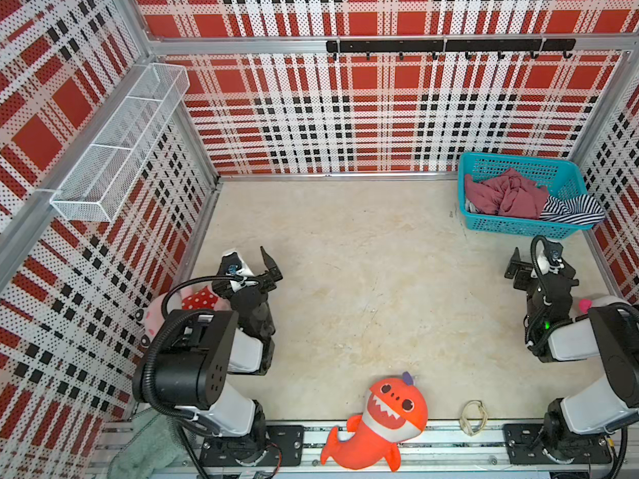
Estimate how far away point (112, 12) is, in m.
0.815
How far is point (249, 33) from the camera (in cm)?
90.9
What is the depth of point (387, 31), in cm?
91.2
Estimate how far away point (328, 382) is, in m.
0.839
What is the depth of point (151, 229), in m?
0.956
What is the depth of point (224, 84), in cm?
101.9
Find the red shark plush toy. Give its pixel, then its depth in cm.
(398, 400), 72.2 cm
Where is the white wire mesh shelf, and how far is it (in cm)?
(95, 190), 69.8 cm
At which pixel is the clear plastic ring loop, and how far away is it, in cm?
(475, 401), 79.7 cm
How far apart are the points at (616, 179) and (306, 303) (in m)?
0.907
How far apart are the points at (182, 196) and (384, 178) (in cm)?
63.4
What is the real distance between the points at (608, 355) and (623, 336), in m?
0.033
